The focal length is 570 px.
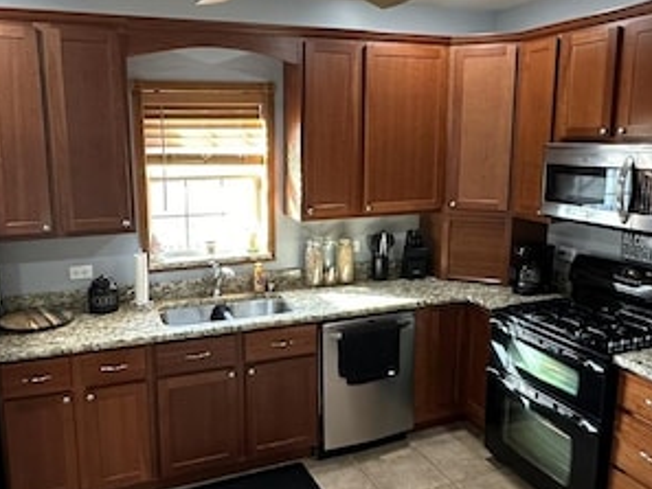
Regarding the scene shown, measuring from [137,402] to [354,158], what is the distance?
73.5 inches

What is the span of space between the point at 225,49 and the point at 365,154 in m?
1.05

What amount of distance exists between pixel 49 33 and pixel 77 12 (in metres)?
0.22

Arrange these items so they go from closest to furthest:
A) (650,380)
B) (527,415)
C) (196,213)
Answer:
(650,380)
(527,415)
(196,213)

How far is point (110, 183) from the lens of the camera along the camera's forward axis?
9.85 feet

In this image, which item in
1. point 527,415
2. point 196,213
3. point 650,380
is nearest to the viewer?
point 650,380

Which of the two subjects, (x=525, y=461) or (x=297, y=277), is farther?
(x=297, y=277)

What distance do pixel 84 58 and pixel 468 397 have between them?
9.84ft

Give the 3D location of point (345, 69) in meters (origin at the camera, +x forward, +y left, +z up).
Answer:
(3.41, -0.11, 1.06)

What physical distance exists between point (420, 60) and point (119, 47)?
5.89 feet

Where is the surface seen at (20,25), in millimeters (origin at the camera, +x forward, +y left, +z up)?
(2718, 1497, 1079)

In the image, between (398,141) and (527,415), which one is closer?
(527,415)

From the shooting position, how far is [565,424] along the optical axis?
9.18 ft

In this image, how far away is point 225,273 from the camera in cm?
359

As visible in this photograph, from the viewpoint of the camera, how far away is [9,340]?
9.08ft

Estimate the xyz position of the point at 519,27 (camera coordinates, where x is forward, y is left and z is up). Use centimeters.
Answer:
(385, -130, 147)

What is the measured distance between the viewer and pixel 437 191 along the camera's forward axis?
149 inches

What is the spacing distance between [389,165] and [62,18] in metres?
2.02

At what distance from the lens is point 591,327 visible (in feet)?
9.41

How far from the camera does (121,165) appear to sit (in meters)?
3.00

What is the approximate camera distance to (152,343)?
2880 mm

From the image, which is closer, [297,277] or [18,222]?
[18,222]

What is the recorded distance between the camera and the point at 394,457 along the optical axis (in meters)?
3.44
